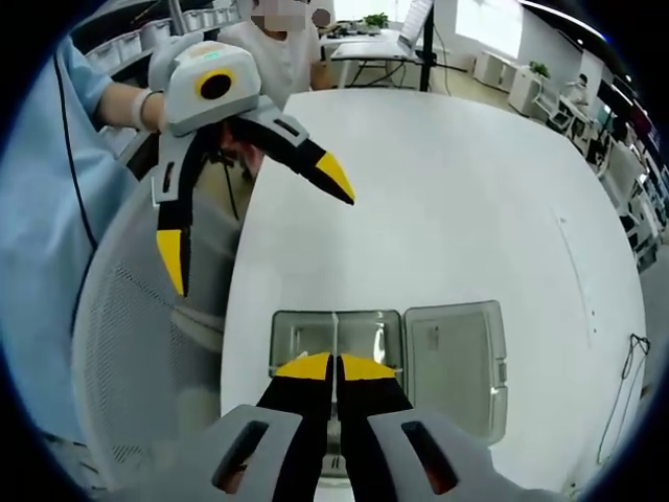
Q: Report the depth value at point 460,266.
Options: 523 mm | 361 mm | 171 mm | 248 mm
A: 248 mm
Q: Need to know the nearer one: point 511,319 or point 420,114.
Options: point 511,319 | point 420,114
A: point 511,319
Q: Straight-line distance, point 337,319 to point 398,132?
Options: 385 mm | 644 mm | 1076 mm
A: 385 mm
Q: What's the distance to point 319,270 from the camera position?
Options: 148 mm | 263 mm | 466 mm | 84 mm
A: 263 mm
